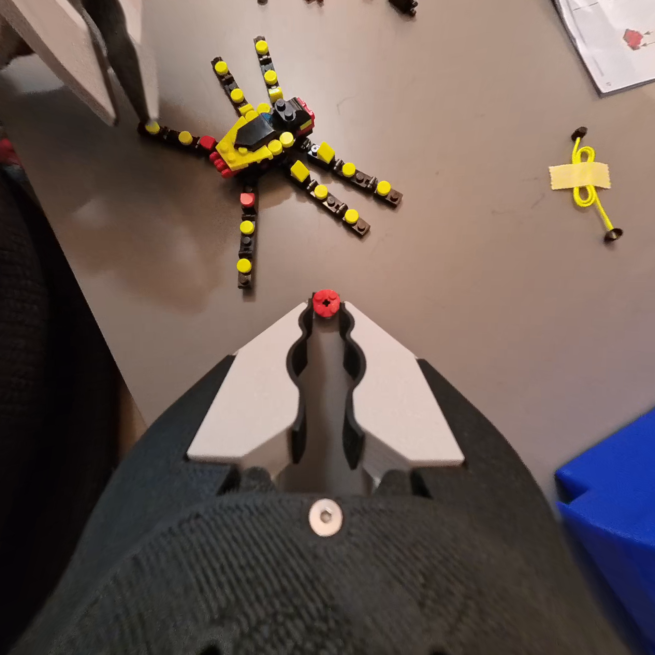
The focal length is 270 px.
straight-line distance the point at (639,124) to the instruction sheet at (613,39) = 6.2 centimeters
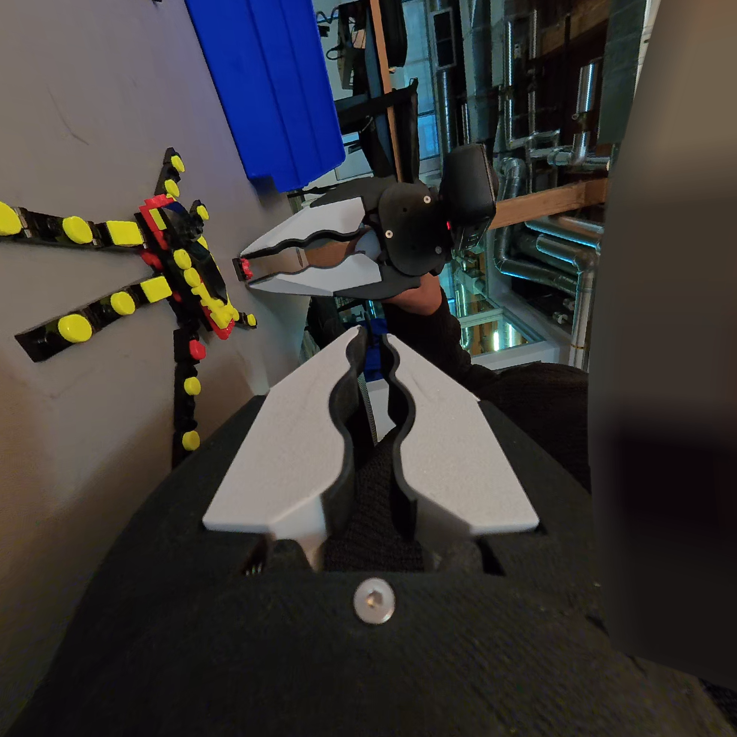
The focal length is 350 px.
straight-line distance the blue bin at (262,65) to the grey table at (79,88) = 23.3 centimeters
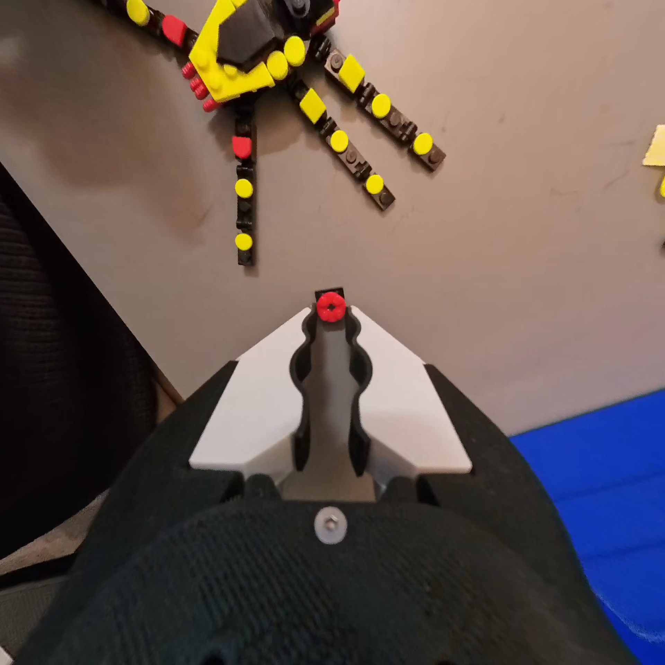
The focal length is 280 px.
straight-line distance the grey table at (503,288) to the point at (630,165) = 7.4 centimeters
